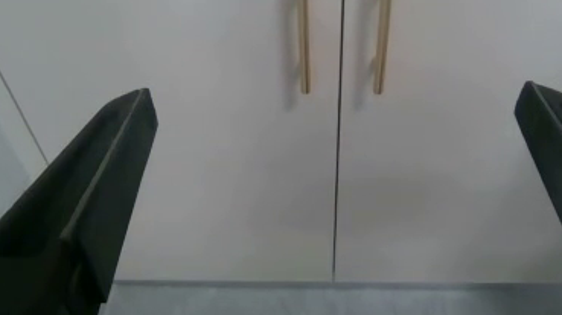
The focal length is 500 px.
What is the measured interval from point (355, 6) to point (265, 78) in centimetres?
12.9

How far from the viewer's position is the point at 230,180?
2.237 ft

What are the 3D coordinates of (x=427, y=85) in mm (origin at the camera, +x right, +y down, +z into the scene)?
(164, -81, 550)

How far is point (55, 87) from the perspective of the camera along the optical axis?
1.879 ft

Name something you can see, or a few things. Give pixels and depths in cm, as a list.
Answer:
- cupboard doors (197, 149): 64.0 cm

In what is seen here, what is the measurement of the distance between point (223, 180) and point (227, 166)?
0.028 metres

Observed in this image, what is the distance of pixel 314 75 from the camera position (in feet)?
1.789

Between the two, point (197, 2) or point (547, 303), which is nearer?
point (197, 2)

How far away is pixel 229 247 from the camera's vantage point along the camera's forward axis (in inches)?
31.79

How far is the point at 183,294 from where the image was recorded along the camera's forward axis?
99.8 centimetres

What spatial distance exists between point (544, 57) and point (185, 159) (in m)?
0.443

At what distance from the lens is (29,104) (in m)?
0.592

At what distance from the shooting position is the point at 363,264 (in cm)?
83.3

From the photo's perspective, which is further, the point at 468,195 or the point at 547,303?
the point at 547,303

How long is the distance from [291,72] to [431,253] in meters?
0.427

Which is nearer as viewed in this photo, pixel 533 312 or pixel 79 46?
pixel 79 46

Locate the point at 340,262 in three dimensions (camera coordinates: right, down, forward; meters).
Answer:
(0.098, 0.172, 0.832)

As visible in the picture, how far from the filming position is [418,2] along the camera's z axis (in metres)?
0.472
